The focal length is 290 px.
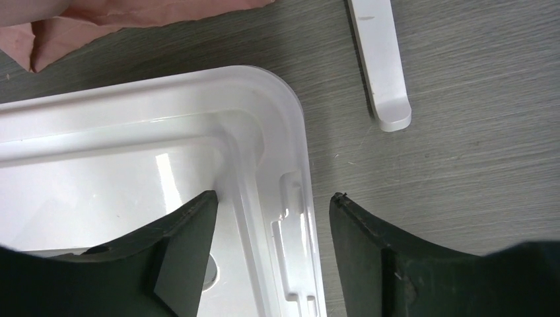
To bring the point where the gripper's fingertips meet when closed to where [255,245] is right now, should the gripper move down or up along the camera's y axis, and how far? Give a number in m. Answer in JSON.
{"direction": "down", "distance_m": 0.029}

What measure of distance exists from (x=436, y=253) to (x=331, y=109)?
8.89 inches

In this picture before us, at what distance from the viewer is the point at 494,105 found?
0.859 ft

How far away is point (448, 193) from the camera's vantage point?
299 mm

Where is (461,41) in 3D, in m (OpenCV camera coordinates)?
(0.161, -0.105, 0.247)

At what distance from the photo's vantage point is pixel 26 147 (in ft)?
0.526

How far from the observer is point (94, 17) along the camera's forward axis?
25.7 cm

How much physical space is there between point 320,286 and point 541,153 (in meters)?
0.265

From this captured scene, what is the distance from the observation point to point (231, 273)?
6.77 inches

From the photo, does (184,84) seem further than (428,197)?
No

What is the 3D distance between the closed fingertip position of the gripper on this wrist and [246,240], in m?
0.032

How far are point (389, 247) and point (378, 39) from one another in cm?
21.1

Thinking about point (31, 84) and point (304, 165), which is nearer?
point (304, 165)

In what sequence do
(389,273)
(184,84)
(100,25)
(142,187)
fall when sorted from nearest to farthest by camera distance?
(389,273), (184,84), (142,187), (100,25)

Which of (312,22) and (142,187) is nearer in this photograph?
(142,187)

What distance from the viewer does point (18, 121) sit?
0.155 metres

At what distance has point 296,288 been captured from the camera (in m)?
0.169

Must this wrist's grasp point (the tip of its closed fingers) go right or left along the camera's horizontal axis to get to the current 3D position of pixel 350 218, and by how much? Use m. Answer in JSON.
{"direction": "right", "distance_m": 0.031}

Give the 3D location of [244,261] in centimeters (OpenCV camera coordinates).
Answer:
(-1.9, 5.9, 16.7)

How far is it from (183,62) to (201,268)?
8.92 inches

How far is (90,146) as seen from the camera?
15.6cm

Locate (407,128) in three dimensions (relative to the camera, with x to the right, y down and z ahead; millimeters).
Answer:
(129, -33, 280)

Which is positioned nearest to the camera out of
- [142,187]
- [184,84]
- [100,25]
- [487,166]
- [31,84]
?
[184,84]

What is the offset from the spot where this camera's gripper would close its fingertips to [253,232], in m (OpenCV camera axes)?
(-0.010, 0.021, 0.010)

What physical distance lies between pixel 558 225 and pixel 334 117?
262mm

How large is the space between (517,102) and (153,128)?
0.308 meters

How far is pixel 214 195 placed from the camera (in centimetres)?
14.4
